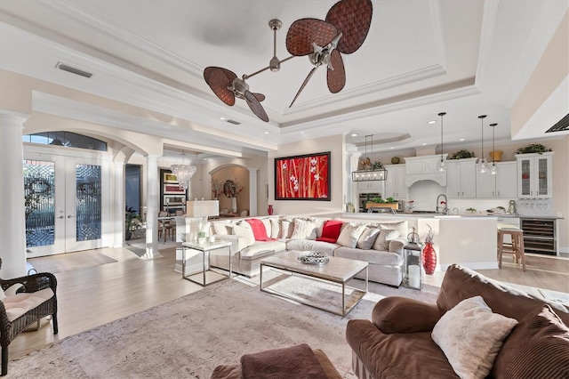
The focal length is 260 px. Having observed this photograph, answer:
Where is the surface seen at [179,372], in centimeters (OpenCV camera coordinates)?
(-82, 143, 202)

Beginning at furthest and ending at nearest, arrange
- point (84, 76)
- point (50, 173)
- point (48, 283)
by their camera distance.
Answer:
point (50, 173)
point (84, 76)
point (48, 283)

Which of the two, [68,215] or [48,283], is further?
[68,215]

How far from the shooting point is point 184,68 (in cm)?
328

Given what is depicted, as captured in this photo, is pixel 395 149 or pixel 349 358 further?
pixel 395 149

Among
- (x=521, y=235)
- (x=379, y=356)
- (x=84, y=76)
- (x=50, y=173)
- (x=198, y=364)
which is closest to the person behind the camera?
(x=379, y=356)

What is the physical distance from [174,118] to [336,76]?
3.17 m

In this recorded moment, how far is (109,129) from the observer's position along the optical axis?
15.8ft

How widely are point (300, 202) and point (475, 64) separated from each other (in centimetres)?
413

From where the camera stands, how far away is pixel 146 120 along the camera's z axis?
4.21 meters

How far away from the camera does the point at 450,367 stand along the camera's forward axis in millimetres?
1402

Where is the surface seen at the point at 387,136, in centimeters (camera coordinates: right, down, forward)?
(268, -138, 675)

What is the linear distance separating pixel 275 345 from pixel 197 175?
9113 millimetres

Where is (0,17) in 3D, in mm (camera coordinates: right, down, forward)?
(-2420, -1466, 2201)

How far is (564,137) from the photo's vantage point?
5844mm

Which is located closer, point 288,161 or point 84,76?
point 84,76

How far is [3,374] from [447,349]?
3.15 meters

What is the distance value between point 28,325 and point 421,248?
4.66m

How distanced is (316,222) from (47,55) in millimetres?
4595

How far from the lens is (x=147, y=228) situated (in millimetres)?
5676

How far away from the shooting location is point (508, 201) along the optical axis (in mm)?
6633

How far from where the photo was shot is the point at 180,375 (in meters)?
1.98

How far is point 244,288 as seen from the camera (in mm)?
3758
